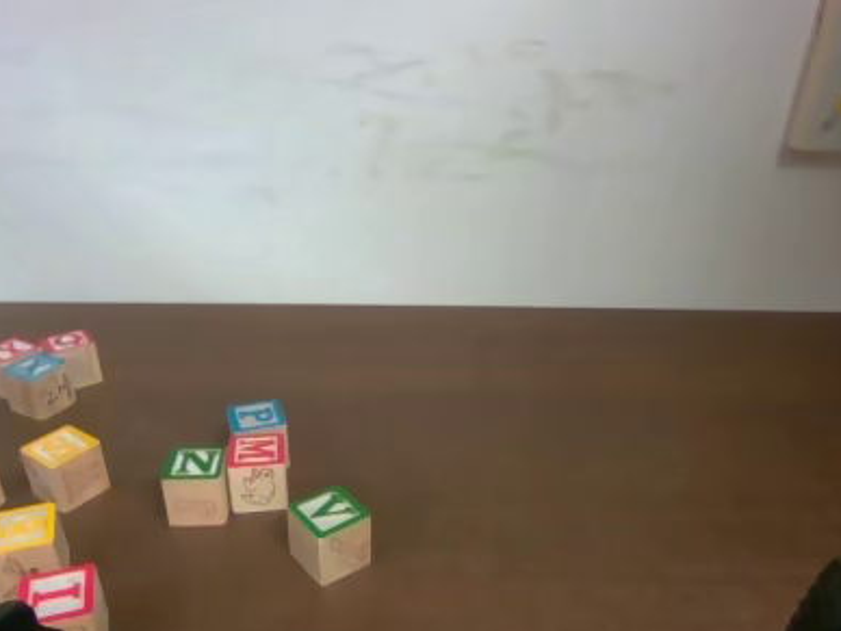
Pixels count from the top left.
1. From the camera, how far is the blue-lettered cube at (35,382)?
Close to 444 millimeters.
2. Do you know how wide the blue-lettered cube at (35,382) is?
Looks like 40 millimeters.
